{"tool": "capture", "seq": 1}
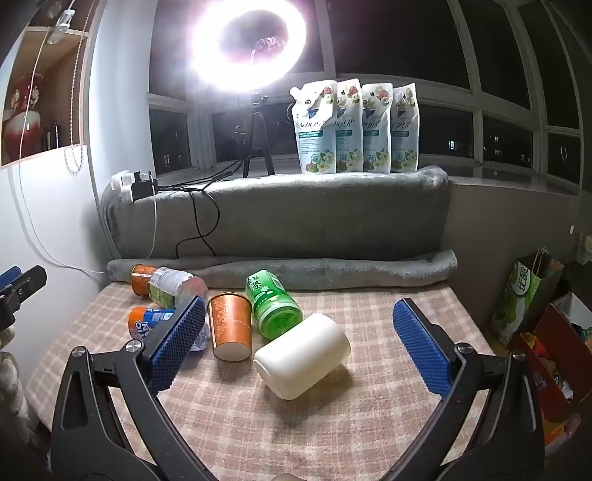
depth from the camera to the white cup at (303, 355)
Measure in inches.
8.3 in
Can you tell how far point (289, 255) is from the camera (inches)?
17.7 in
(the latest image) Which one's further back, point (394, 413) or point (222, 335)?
Point (222, 335)
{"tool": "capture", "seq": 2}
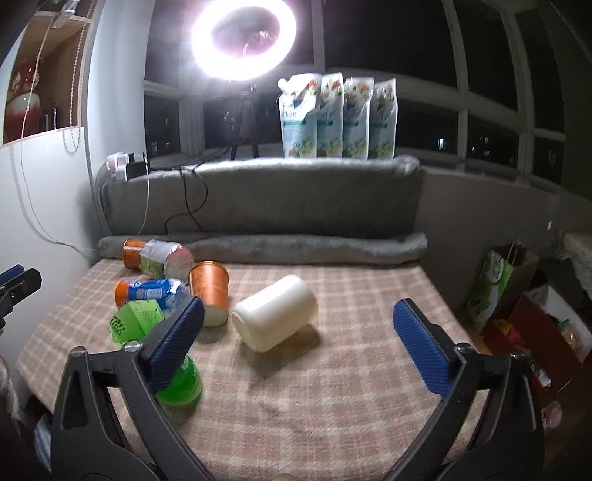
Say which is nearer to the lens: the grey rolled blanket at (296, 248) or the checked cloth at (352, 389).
The checked cloth
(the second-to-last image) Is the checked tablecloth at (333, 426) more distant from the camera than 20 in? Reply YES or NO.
NO
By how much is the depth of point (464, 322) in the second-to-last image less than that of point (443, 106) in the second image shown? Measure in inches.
27.9 in
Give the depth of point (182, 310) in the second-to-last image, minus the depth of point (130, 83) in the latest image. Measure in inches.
-16.9 in
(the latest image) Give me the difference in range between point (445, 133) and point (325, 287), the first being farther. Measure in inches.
26.0 in
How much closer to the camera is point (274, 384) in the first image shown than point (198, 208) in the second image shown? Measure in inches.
10.4 in
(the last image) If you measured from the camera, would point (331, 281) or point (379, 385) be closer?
Point (379, 385)
